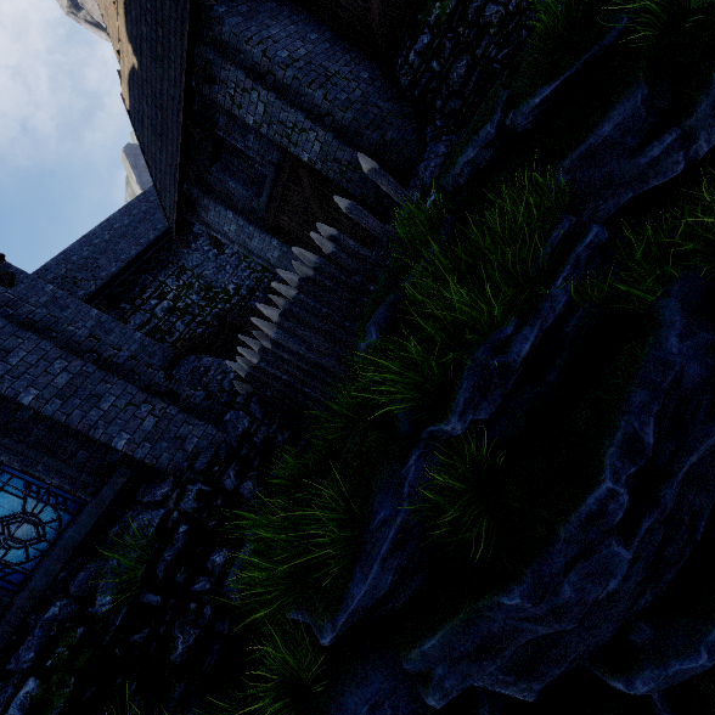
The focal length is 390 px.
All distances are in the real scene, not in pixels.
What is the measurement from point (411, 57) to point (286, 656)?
1190 centimetres

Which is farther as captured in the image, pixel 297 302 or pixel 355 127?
pixel 355 127

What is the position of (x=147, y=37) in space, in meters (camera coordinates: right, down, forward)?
(-5.02, -7.68, 9.39)

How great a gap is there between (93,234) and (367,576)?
23.7 metres

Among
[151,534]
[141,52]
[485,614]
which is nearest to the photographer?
[485,614]

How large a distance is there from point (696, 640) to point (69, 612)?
7209 mm

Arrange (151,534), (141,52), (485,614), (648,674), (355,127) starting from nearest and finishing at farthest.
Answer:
(485,614) → (648,674) → (151,534) → (355,127) → (141,52)

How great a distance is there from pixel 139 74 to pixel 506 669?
14566 millimetres

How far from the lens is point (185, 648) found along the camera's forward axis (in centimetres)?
531

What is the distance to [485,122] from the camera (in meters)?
5.72

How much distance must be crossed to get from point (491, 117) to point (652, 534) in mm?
5629

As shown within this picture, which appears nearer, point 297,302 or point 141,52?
point 297,302

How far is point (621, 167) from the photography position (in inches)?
165

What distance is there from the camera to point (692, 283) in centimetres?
384

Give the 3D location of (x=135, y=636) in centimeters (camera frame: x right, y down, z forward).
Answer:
(-286, 360, 516)

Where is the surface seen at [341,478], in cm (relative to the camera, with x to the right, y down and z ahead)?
(-18, 138, 447)

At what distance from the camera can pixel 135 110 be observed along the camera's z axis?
11.6 meters

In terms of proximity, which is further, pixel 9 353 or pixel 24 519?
pixel 9 353

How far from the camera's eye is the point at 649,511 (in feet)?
11.4

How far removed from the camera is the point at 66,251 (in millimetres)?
19924

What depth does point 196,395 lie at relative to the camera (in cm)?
740

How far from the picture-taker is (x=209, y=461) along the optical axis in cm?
672

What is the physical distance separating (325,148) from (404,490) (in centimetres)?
826
